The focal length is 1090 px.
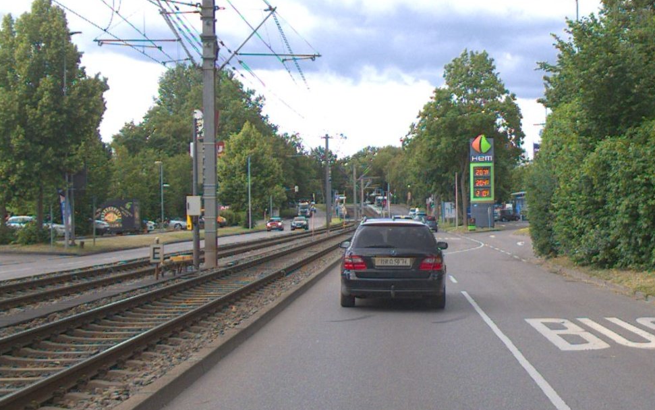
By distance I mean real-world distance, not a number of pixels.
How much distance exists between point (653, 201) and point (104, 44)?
16.0m

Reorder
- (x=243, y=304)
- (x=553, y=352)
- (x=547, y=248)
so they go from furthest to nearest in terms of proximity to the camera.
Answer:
(x=547, y=248) > (x=243, y=304) > (x=553, y=352)

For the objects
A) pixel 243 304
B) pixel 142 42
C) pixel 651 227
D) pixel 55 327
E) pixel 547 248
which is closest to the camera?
pixel 55 327

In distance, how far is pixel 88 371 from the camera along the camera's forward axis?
33.3 ft

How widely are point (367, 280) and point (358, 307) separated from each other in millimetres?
1402

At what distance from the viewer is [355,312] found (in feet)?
58.3

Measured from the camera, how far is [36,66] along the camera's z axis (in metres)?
54.8

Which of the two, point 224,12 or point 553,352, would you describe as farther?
point 224,12

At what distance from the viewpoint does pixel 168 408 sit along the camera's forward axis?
8.81 m

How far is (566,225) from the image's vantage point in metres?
29.9

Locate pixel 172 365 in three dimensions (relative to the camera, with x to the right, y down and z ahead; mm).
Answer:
(-1466, 1449, 10522)

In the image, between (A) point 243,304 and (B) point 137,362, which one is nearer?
(B) point 137,362

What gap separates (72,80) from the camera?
184 feet

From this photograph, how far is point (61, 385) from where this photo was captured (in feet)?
30.7

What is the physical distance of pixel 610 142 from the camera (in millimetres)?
26129

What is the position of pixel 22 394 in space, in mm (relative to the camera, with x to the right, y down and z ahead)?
(-2635, 1572, 9729)

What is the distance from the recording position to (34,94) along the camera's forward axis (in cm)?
5494

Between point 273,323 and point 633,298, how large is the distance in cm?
799

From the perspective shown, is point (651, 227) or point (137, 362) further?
point (651, 227)

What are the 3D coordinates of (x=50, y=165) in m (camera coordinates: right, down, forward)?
(-13.36, -1.81, 54.30)

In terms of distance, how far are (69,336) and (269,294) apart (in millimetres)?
6943

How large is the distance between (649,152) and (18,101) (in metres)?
35.8

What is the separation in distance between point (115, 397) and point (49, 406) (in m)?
0.54
